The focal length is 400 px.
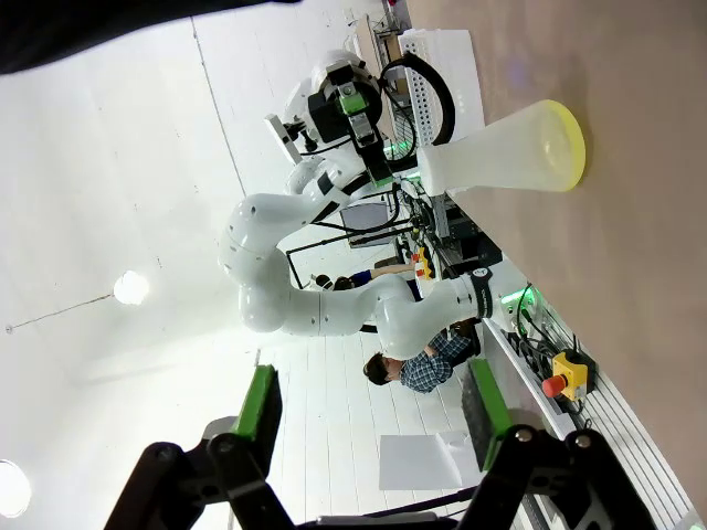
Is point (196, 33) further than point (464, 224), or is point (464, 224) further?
point (196, 33)

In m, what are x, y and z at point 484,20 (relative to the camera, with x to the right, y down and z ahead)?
(0.183, -0.356, 0.471)

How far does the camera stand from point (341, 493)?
234.8cm

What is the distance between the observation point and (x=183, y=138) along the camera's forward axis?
389.5 cm

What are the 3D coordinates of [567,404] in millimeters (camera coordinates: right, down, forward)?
(490, 308, 804)

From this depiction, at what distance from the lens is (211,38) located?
3477 mm

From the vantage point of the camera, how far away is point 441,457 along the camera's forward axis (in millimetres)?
1368

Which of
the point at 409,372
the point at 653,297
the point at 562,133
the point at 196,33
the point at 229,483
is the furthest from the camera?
the point at 196,33

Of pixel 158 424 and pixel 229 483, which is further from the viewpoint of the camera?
pixel 158 424

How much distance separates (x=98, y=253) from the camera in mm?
4160

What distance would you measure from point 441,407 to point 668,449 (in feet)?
9.076

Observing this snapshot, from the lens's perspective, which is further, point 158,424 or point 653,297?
point 158,424

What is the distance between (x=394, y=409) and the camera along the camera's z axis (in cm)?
294.7

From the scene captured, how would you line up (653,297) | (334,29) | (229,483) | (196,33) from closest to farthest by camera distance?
(229,483)
(653,297)
(196,33)
(334,29)

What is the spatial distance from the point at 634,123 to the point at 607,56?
6.5 centimetres

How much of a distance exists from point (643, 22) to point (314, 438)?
3.004m

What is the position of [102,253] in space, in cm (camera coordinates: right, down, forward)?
(-304.8, -21.8, 417.5)

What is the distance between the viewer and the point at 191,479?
0.328ft

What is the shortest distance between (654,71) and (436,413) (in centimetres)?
292.0

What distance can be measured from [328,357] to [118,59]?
12.349ft

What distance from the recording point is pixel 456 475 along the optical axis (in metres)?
1.223

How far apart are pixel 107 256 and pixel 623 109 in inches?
200.78

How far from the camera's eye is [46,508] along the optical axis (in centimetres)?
217.0
